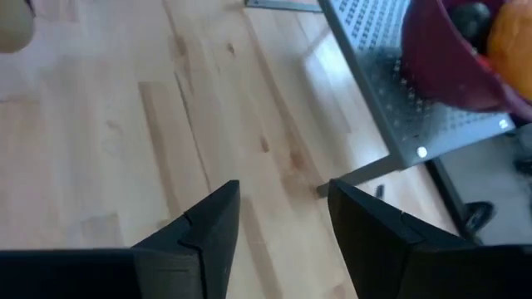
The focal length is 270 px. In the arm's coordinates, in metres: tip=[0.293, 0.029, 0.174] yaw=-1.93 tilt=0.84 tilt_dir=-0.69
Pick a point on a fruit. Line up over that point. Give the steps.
Fruit: at (510, 34)
Going straight down, the gripper lands at: (211, 237)
Error right in the image ≈ 0.203 m
Error up in the image ≈ 0.149 m
Image right, in the arm's axes = (cos(yaw), sin(yaw)) = (cos(-1.93), sin(-1.93)) = (-0.352, -0.936)
Image up, in the arm's axes = (-sin(yaw), cos(yaw)) = (0.936, -0.352)
Move = error right × image right + error up × image up = 0.203 × (-0.352, -0.936) + 0.149 × (0.936, -0.352) = (0.068, -0.242) m
New position = tip + move = (0.293, 0.029) + (0.068, -0.242) = (0.361, -0.213) m
Distance to move = √(0.068² + (-0.242)²) = 0.251 m
Lined up before moving (within 0.02 m)? 0.251 ≥ 0.02, so no
